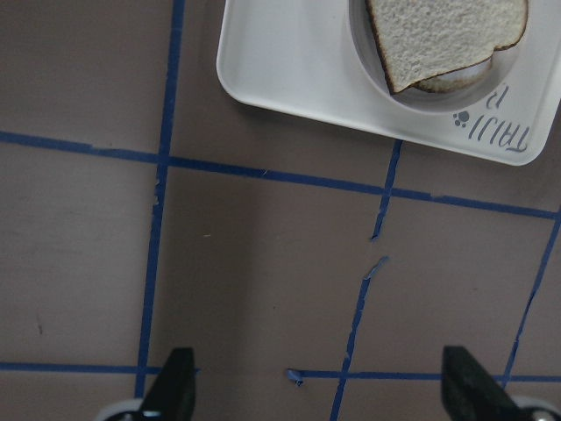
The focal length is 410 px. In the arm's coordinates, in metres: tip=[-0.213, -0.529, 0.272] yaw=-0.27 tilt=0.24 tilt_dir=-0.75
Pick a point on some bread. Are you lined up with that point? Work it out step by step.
Bread: at (427, 39)
Going straight down, the gripper lands at: (240, 211)
Gap right in the picture ~ 0.181 m
Gap up in the picture ~ 0.163 m
Picture right, in the arm's axes = (cos(yaw), sin(yaw)) = (cos(-0.27), sin(-0.27)) = (0.964, -0.267)
Picture up, in the arm's axes = (-sin(yaw), cos(yaw)) = (0.267, 0.964)
Move = gap right * picture right + gap up * picture up = 0.181 * (0.964, -0.267) + 0.163 * (0.267, 0.964) = (0.218, 0.109) m
New position = tip + move = (-0.213, -0.529) + (0.218, 0.109) = (0.005, -0.420) m
Distance to move = sqrt(0.218**2 + 0.109**2) = 0.244 m
Lined up (within 0.02 m)? 0.244 >= 0.02, so no
